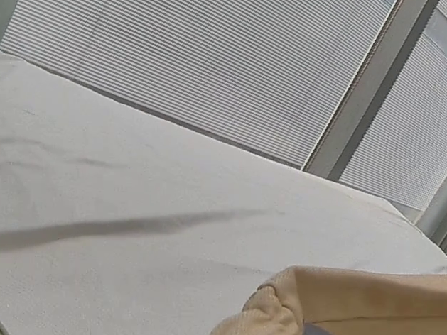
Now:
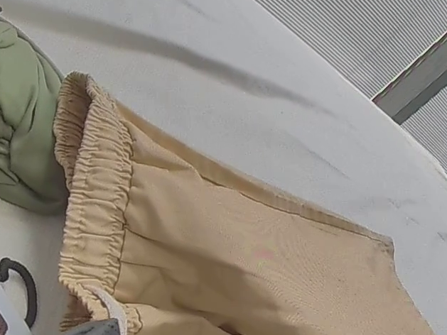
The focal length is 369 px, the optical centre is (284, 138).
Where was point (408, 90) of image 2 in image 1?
[345, 128]
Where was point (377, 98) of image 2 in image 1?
[314, 153]
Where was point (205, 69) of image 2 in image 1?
[120, 223]
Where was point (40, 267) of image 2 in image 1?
out of view
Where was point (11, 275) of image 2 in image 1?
out of view
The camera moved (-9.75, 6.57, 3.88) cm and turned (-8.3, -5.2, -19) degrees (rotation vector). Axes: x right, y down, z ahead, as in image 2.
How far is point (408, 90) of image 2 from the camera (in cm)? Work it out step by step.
Match in image 1: (345, 128)
Lens distortion: too large to triangulate
Depth by eye ≈ 146.2 cm
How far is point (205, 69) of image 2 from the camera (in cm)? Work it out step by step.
Match in image 1: (120, 223)
Lens distortion: too large to triangulate
Depth by eye ≈ 48.0 cm
